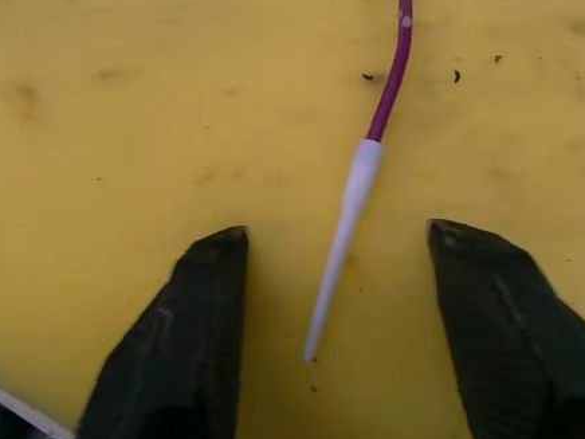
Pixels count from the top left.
1. hey which is further back, the spot at <513, 343> or the spot at <226, 188>
the spot at <226, 188>
2. From the spot at <248, 208>, how far is the spot at <82, 340>?
approximately 0.039 meters
3. what depth is the spot at <435, 392> at
approximately 0.092 meters
4. Out of the spot at <82, 340> and the spot at <389, 46>, which one is the farther away?
the spot at <389, 46>
5. Tell me the distance between the camera and the spot at <248, 208>.
approximately 0.107 meters
6. Give me the range from the camera to the spot at <324, 231>.
approximately 0.105 meters
